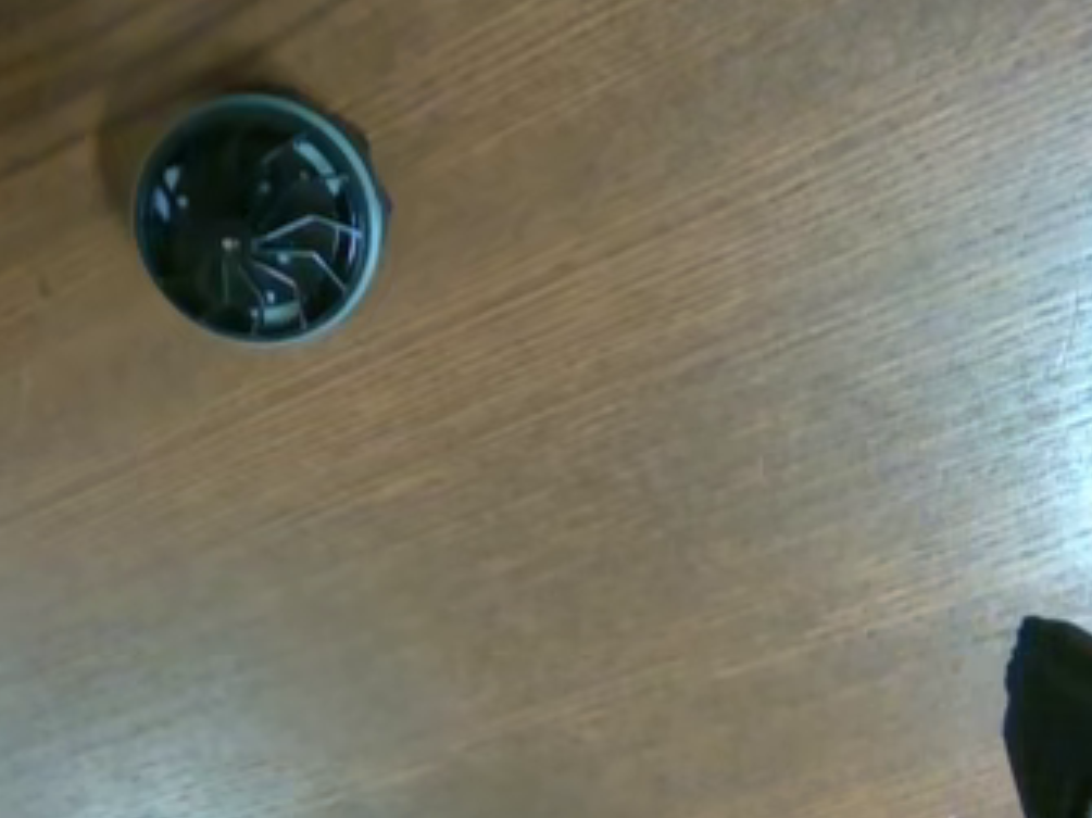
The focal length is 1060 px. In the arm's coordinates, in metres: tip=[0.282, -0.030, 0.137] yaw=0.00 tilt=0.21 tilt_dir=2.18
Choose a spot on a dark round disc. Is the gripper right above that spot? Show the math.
Dark round disc: at (259, 229)
Spot straight below the gripper: (524, 288)
Error right in the picture ≈ -0.053 m
Error up in the picture ≈ 0.016 m
Picture right, in the arm's axes = (cos(yaw), sin(yaw)) = (cos(0.00), sin(0.00)) = (1.000, 0.000)
Picture up, in the arm's axes = (-sin(yaw), cos(yaw)) = (0.000, 1.000)
Move = error right * picture right + error up * picture up = -0.053 * (1.000, 0.000) + 0.016 * (0.000, 1.000) = (-0.053, 0.016) m
New position = tip + move = (0.282, -0.030) + (-0.053, 0.016) = (0.229, -0.014) m
Distance to move = sqrt((-0.053)^2 + 0.016^2) = 0.055 m
Lined up (within 0.02 m)? 0.055 >= 0.02, so no
